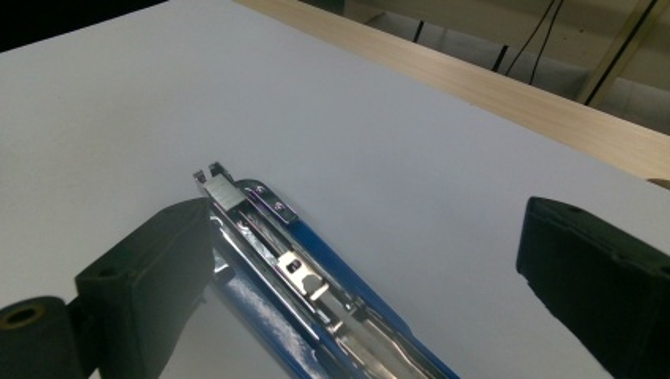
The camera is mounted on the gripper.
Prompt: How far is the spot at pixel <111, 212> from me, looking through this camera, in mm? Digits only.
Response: 209

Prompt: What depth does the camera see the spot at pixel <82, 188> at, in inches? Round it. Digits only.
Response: 9

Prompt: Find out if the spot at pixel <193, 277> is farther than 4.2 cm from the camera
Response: yes

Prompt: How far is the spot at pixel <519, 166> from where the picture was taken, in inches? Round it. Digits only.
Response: 9

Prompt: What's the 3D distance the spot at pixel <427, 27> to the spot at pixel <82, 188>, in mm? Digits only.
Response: 1474

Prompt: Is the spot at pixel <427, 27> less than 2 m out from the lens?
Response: yes

